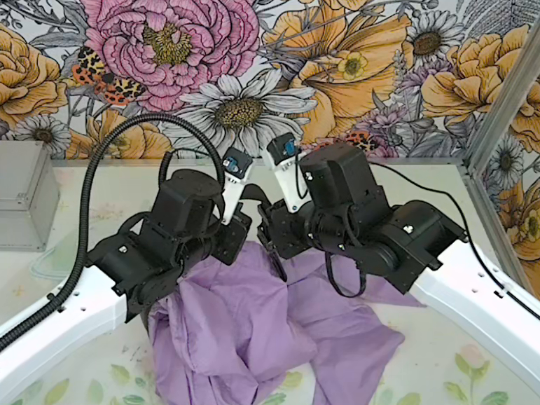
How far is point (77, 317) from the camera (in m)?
0.500
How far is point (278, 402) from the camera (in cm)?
88.8
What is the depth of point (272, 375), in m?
0.869
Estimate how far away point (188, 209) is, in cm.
56.7
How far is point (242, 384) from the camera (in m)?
0.839
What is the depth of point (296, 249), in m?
0.675
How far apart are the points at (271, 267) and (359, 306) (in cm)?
20.4
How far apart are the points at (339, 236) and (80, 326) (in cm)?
28.5
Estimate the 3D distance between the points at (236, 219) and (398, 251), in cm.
23.0
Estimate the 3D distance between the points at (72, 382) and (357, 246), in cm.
59.0
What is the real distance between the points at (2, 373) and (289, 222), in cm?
37.0
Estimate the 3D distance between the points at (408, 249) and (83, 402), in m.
0.618
